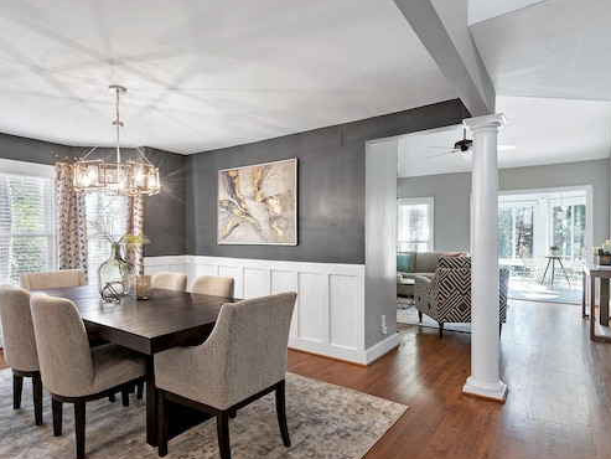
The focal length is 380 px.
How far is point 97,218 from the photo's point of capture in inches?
191

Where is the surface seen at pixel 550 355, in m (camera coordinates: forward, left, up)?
(4.00, -2.52, -1.30)

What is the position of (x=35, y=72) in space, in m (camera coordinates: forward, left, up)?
(2.62, 1.91, 1.10)

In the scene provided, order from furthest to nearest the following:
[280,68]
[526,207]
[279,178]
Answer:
[526,207], [279,178], [280,68]

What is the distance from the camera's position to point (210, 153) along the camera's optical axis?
515cm

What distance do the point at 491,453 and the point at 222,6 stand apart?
9.41 feet

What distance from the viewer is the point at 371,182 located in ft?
12.9

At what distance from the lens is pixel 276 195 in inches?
173

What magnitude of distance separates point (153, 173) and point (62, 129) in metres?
1.83

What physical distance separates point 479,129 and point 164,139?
3428 mm

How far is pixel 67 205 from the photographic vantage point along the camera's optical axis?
14.8 feet

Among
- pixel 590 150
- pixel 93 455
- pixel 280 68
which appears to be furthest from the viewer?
pixel 590 150

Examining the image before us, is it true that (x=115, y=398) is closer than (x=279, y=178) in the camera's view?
Yes

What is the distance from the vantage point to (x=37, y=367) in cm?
241

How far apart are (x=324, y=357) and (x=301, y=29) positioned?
3058mm

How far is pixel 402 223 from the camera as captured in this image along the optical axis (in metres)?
9.02

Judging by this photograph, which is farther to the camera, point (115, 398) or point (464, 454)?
point (115, 398)

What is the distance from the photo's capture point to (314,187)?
416 centimetres

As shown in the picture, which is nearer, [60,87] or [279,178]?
[60,87]

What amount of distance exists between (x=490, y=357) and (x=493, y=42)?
2.23 m

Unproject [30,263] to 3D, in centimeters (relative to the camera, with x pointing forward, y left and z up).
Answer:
(431, 325, -40)

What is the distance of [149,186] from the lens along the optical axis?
3031mm

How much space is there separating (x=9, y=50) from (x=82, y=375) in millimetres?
2026
